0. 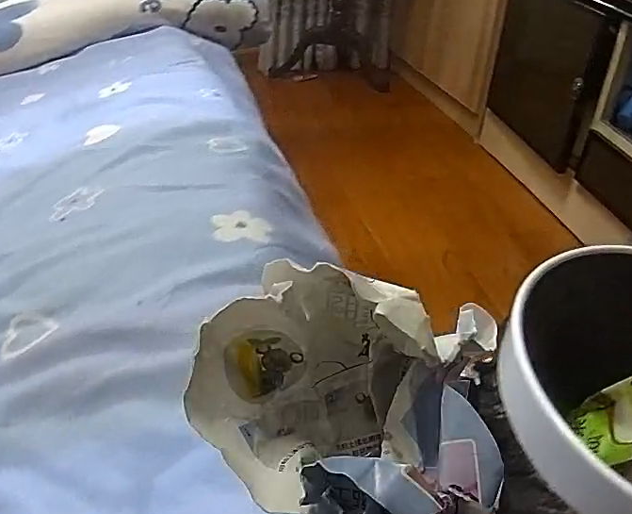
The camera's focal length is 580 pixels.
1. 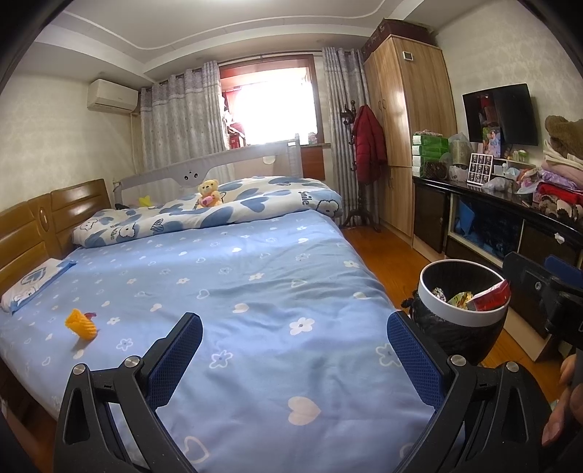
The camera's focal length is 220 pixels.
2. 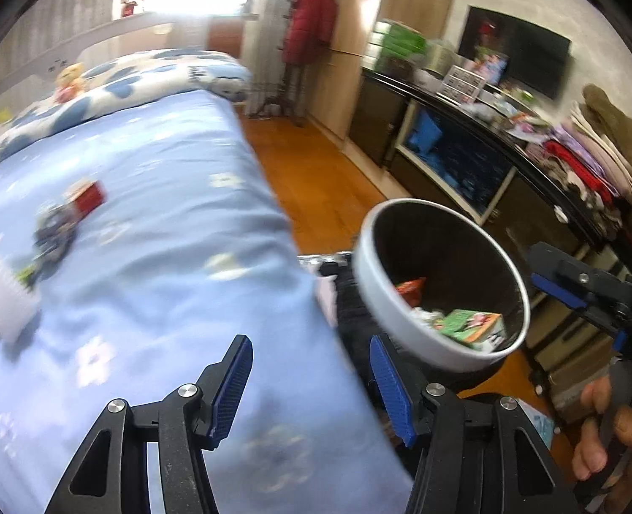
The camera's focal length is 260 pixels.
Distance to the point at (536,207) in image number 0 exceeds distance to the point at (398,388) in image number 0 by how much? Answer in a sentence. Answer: My estimate is 1297 millimeters.
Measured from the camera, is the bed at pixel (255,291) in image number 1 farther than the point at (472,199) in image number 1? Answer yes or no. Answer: no
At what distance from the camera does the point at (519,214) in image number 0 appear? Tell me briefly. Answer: Approximately 1378 millimeters.
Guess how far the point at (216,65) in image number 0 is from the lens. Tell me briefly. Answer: Approximately 775 millimeters.
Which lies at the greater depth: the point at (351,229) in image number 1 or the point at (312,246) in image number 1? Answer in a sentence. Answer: The point at (351,229) in image number 1 sits farther back.
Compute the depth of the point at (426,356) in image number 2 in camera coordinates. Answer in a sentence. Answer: It's about 159 millimeters away.
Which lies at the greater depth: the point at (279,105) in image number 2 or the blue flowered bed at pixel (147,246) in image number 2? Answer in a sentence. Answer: The point at (279,105) in image number 2 is more distant.
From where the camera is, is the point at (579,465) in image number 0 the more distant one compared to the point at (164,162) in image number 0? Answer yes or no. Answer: no
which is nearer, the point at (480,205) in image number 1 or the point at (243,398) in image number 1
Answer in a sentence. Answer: It looks like the point at (243,398) in image number 1 is nearer.
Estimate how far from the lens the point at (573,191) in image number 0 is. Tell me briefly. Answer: Close to 1288 millimeters.
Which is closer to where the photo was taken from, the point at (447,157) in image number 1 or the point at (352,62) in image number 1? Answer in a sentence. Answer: The point at (447,157) in image number 1 is the nearer one.
